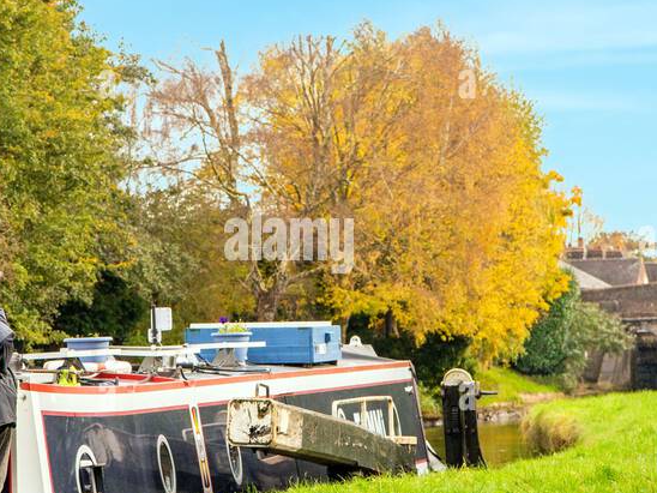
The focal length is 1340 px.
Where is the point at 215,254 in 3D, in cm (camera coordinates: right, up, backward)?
(-282, -21, -3317)

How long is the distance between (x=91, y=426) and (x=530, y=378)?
3635cm

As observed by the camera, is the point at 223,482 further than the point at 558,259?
No

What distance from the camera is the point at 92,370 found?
1158cm

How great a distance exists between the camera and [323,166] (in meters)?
32.6

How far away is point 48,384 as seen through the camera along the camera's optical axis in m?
9.76

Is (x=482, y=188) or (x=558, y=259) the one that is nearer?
(x=482, y=188)

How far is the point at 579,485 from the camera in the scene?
11616 millimetres

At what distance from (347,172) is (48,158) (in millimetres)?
8024

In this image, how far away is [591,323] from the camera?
47854 millimetres

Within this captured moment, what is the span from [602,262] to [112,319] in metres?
50.0

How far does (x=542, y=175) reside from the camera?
3962cm

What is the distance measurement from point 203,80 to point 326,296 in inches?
243

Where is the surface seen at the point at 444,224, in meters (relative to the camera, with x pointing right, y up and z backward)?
(2.85, 0.53, -33.08)

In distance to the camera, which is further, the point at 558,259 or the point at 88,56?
the point at 558,259

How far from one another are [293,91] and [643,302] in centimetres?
2619

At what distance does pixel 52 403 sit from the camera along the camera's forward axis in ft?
31.9

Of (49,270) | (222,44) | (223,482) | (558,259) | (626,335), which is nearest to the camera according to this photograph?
(223,482)

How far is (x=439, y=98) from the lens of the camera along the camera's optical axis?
3439 cm

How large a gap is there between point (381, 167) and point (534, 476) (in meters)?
20.7

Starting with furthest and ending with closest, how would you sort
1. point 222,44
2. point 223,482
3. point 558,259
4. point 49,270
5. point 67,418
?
point 558,259, point 222,44, point 49,270, point 223,482, point 67,418

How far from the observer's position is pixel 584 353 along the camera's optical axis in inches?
1835

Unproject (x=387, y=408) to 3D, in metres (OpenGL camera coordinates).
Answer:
(0.68, -1.86, -15.33)
